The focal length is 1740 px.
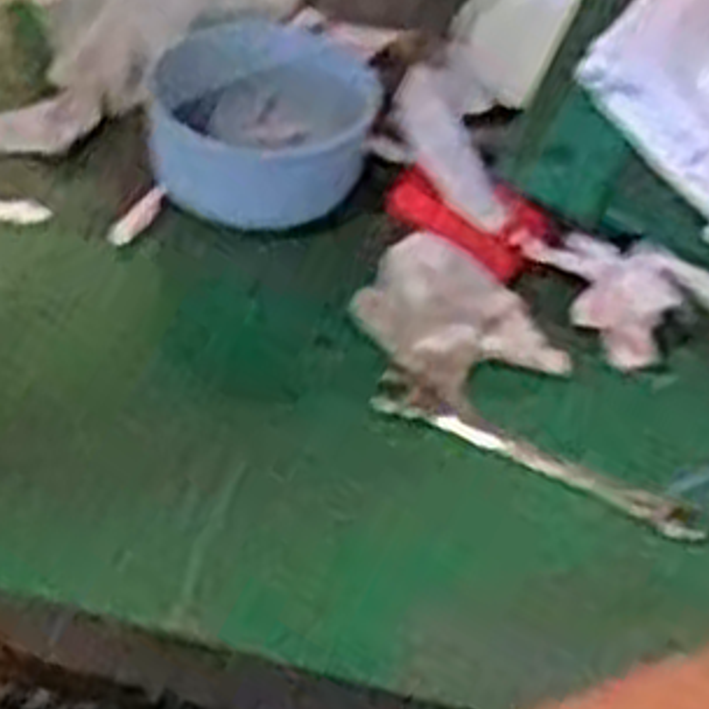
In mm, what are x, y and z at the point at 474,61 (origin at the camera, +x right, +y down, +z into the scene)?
(61, -148, 884)

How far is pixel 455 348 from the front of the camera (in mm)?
770

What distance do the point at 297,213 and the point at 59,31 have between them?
0.18 metres

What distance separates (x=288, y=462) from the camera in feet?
2.42

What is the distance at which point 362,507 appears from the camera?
0.72m

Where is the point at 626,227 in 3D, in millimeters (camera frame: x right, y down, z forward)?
(127, -60, 825)

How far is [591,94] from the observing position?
836mm

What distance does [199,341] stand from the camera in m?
0.77

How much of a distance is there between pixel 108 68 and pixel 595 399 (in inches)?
12.09

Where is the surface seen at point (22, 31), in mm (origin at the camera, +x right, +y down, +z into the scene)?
(-175, -170, 905)

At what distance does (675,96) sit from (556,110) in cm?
7.4

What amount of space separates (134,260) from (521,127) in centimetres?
20.7

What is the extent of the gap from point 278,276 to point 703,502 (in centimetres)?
21.3

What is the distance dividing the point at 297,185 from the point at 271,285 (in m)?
0.05

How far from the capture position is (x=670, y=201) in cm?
82.1

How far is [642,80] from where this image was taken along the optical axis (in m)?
0.81

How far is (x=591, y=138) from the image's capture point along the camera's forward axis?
2.771ft

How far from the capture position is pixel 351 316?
778 millimetres
